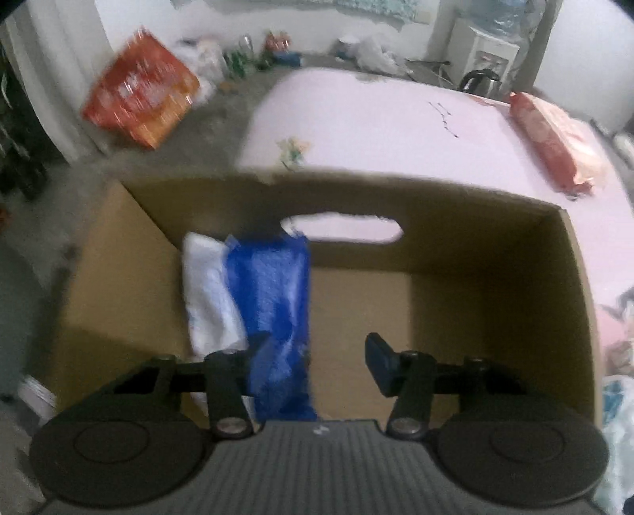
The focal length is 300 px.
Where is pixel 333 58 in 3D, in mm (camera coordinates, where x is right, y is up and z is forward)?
(61, 1064, 1217)

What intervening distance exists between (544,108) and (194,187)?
1.647ft

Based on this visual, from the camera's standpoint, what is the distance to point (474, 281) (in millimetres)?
235

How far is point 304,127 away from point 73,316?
0.324 meters

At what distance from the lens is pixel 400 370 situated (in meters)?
0.093

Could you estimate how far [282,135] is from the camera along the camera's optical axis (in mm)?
341

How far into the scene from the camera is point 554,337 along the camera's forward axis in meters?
0.138

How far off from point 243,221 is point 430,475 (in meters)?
0.166

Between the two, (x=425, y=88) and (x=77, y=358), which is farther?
(x=425, y=88)

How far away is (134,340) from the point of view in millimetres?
159

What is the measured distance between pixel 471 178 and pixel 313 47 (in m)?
1.389

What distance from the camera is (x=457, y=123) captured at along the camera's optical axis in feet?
1.155

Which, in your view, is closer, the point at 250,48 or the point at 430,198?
the point at 430,198

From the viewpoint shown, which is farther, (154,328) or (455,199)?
(154,328)

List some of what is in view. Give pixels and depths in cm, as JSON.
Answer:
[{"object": "open cardboard box", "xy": [515, 277], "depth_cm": 18.6}]

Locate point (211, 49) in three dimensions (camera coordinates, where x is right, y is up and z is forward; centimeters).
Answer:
(-51.2, 102.1, 102.2)

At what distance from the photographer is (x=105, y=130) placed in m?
0.842

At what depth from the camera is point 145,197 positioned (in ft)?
0.505
